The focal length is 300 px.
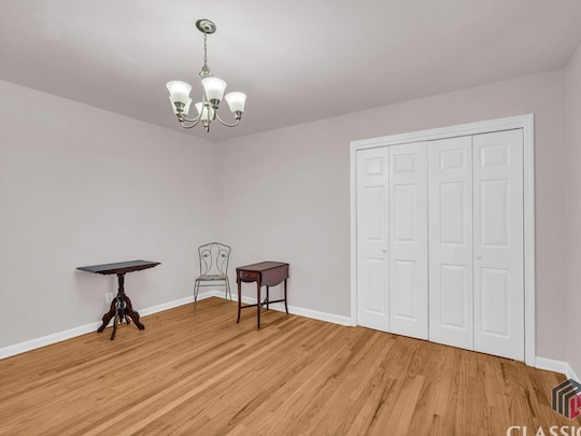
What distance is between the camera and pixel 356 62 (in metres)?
2.42

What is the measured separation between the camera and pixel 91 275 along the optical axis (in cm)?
347

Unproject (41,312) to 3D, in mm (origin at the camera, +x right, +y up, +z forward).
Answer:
(-2534, -963, 3064)

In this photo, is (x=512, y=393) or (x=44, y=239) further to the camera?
(x=44, y=239)

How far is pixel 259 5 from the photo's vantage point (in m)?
1.76

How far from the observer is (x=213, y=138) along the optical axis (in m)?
4.74

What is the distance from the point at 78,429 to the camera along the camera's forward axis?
1.87 metres

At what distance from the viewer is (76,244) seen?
3.33 m

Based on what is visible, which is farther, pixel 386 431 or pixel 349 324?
pixel 349 324

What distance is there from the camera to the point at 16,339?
290 centimetres

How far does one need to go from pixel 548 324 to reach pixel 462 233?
101 centimetres

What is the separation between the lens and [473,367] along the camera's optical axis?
2.55m

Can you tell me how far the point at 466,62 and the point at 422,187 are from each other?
1.20 metres

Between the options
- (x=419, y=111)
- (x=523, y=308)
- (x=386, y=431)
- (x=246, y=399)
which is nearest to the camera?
(x=386, y=431)

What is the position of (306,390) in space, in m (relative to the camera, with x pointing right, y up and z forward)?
(0.12, -1.31, 2.26)

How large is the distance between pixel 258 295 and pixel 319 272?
847 millimetres

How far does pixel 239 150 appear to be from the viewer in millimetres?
4656

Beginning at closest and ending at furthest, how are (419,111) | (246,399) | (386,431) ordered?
(386,431) < (246,399) < (419,111)

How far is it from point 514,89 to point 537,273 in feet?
5.48

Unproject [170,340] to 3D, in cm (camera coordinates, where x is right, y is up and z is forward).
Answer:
(-128, -131, 320)

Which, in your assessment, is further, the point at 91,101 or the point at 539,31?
the point at 91,101

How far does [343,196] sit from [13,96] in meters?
3.52

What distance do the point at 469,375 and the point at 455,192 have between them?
1650 mm
